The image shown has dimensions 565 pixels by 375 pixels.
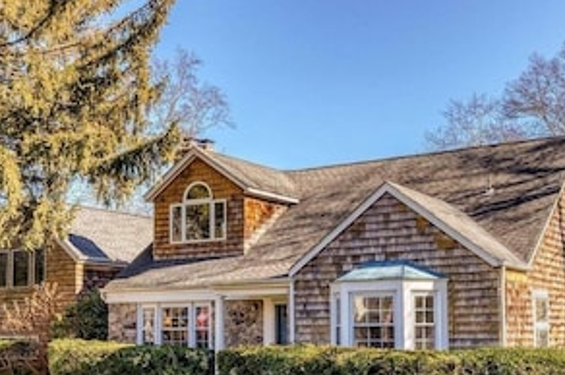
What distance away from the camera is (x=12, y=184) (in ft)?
58.0

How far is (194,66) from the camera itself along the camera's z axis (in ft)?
130

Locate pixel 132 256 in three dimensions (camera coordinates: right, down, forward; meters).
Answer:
(-4.82, 2.24, 25.74)

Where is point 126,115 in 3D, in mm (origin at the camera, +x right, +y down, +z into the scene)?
(-3797, -1759, 19723)

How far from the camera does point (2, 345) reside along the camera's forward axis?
21.9 meters

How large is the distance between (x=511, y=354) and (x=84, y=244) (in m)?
15.9

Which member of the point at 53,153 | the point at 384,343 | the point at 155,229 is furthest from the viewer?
the point at 155,229

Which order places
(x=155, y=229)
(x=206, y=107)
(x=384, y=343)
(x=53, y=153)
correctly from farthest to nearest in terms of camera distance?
(x=206, y=107)
(x=155, y=229)
(x=53, y=153)
(x=384, y=343)

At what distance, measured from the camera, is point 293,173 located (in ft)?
80.1

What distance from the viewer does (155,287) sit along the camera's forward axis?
65.8 ft

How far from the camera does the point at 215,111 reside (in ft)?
130

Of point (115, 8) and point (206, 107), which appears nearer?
point (115, 8)

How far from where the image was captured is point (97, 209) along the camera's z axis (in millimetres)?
28935

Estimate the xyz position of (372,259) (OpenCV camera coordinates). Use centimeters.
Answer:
(186, 150, 1614)

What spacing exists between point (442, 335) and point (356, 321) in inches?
67.3

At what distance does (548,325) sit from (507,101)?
22.4 m

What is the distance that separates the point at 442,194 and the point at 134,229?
12749mm

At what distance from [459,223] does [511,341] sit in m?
2.61

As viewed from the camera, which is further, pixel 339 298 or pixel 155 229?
pixel 155 229

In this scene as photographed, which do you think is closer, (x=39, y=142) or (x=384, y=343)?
(x=384, y=343)

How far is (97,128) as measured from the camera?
18.9 meters

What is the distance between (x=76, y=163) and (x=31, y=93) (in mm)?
1888

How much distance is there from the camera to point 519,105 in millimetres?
36437
